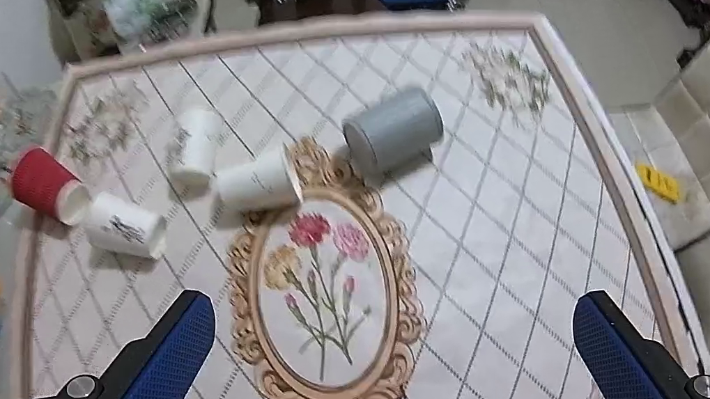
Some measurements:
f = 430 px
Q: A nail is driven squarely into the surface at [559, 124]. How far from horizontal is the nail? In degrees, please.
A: Approx. 90°
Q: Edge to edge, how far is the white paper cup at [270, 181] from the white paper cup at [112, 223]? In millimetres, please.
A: Approx. 76 millimeters
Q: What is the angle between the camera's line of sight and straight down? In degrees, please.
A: Approx. 28°
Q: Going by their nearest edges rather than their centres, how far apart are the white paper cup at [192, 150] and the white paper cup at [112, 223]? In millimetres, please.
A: Approx. 54 millimeters
